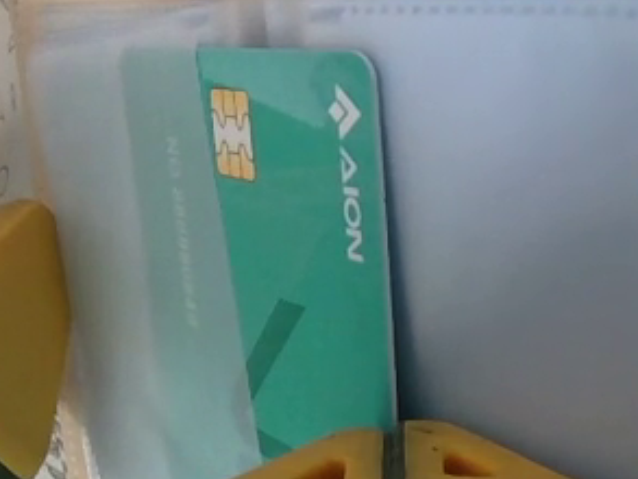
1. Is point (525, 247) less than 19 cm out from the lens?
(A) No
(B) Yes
B
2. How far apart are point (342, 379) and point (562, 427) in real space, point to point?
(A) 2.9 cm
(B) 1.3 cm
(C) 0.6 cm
A
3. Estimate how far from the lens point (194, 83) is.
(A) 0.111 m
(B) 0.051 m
A
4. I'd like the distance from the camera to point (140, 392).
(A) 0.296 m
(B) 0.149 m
B
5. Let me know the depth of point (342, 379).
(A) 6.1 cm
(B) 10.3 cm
B
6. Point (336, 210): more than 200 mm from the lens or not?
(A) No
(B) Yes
A
